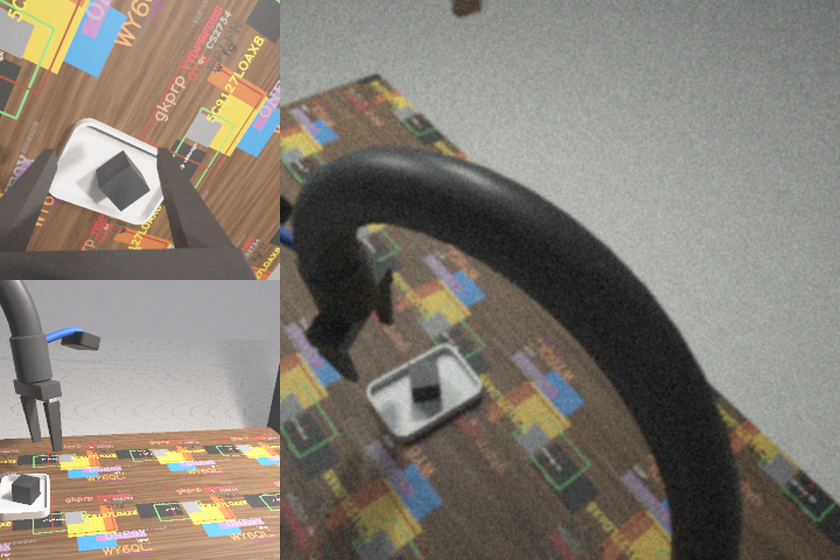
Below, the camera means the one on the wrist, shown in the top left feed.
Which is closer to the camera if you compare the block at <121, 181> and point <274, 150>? The block at <121, 181>.
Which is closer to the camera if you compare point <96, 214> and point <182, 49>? Point <182, 49>.
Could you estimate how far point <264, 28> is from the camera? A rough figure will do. Approx. 252 millimetres.
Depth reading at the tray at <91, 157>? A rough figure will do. Approx. 254 millimetres.
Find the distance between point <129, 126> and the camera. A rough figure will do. Approx. 255 millimetres.
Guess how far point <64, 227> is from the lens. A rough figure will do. Approx. 280 millimetres.
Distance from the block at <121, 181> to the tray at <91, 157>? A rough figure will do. Approx. 42 millimetres.
